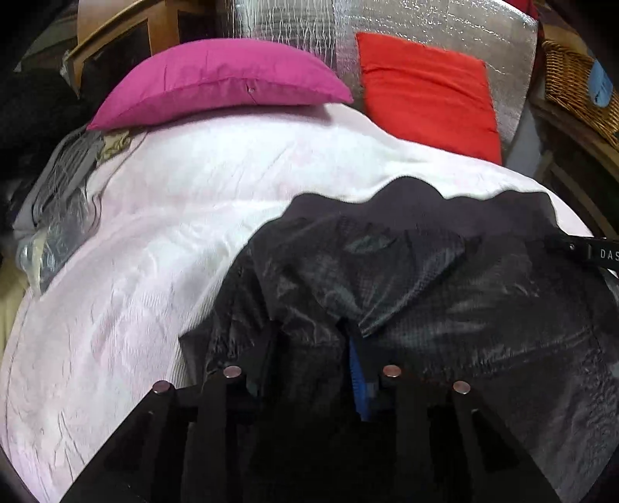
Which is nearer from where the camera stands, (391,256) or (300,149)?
(391,256)

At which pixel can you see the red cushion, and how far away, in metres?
(425,89), 0.389 metres

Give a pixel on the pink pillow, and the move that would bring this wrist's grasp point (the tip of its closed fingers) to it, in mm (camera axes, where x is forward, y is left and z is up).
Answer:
[220,81], offset (61, 98, 239)

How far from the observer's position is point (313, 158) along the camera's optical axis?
9.77 inches

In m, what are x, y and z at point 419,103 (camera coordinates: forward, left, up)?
(0.393, -0.243, 0.358)

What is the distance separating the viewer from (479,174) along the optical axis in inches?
12.37

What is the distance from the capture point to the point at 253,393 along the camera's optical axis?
0.068 m

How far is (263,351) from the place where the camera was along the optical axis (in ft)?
0.282

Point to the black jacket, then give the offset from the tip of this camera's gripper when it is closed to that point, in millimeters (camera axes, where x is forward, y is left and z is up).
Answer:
(425, 294), offset (-20, -59, 20)

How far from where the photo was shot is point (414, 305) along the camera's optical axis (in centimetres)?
10.9

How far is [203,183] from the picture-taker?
0.250m

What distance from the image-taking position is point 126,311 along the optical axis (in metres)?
0.151

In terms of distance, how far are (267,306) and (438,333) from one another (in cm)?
8.7

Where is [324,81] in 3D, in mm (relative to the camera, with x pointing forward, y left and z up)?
(199, -16, 198)

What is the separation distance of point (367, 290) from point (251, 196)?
189mm

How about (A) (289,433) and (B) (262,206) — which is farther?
(B) (262,206)

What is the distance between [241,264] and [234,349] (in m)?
0.053

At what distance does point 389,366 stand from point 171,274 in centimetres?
18.0

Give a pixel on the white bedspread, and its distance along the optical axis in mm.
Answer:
(162,240), 214 mm

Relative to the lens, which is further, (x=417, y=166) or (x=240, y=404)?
(x=417, y=166)

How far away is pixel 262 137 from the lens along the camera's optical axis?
0.243 metres
